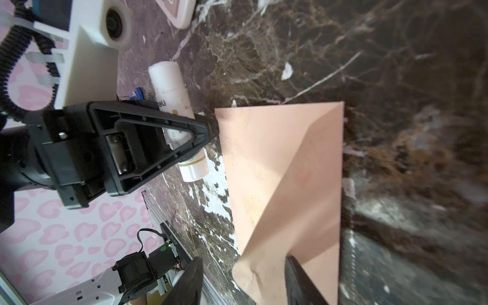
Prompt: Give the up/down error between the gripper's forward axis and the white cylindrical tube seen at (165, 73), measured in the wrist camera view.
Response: 3.1 in up.

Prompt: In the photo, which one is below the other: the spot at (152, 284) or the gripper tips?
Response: The spot at (152, 284).

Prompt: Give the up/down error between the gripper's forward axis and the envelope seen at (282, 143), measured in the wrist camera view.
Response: 1.7 in up.

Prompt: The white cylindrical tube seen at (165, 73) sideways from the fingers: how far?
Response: 2.2 in left.

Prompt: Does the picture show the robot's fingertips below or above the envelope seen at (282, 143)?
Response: Below.

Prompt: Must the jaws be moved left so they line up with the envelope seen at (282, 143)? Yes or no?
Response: No.

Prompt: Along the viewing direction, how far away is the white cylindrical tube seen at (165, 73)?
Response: 5.0 in.

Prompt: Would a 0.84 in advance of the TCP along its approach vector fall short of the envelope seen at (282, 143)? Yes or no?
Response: Yes.

